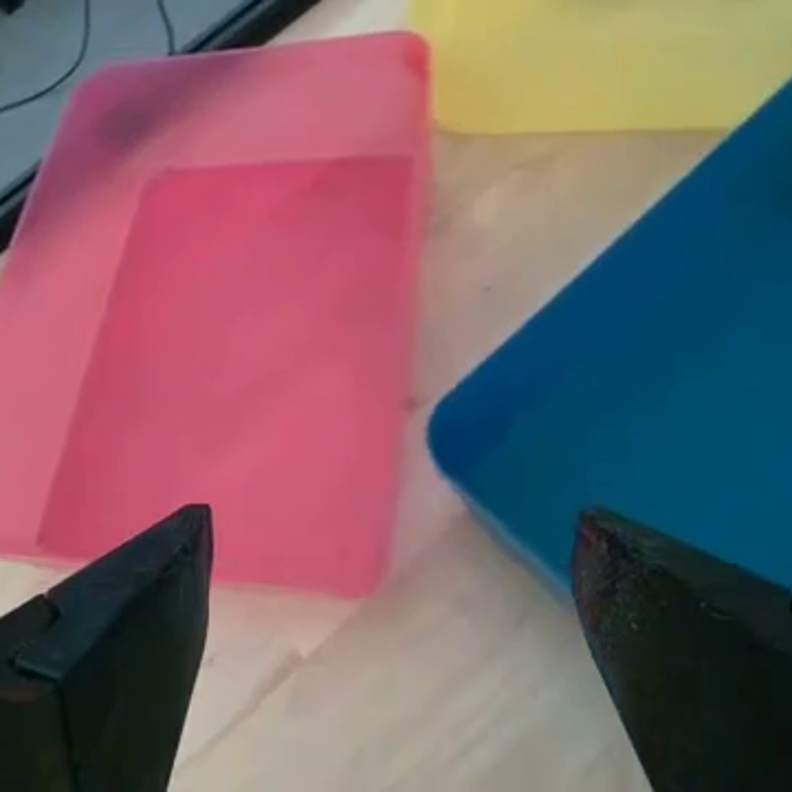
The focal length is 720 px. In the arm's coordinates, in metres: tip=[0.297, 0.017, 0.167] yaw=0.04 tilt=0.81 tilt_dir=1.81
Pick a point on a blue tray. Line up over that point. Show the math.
Blue tray: pixel (751, 392)
Going straight down, the gripper lands at: (447, 652)
Error right in the picture ~ 0.128 m
Error up in the picture ~ 0.095 m
Picture right, in the arm's axes = (cos(yaw), sin(yaw)) = (cos(0.04), sin(0.04)) = (0.999, 0.040)
Picture up, in the arm's axes = (-sin(yaw), cos(yaw)) = (-0.040, 0.999)
Move = error right * picture right + error up * picture up = 0.128 * (0.999, 0.040) + 0.095 * (-0.040, 0.999) = (0.124, 0.100) m
Target = tip + move = (0.297, 0.017) + (0.124, 0.100) = (0.421, 0.117) m
Length of the move = sqrt(0.124**2 + 0.100**2) = 0.159 m
Lined up before the move (within 0.02 m)? 0.159 >= 0.02, so no
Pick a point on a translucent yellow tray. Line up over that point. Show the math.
Translucent yellow tray: pixel (546, 64)
Going straight down, the gripper lands at: (447, 652)
Error right in the picture ~ 0.066 m
Error up in the picture ~ 0.248 m
Picture right, in the arm's axes = (cos(yaw), sin(yaw)) = (cos(0.04), sin(0.04)) = (0.999, 0.040)
Picture up, in the arm's axes = (-sin(yaw), cos(yaw)) = (-0.040, 0.999)
Move = error right * picture right + error up * picture up = 0.066 * (0.999, 0.040) + 0.248 * (-0.040, 0.999) = (0.056, 0.250) m
Target = tip + move = (0.297, 0.017) + (0.056, 0.250) = (0.353, 0.267) m
Length of the move = sqrt(0.056**2 + 0.250**2) = 0.256 m
Lined up before the move (within 0.02 m)? 0.256 >= 0.02, so no
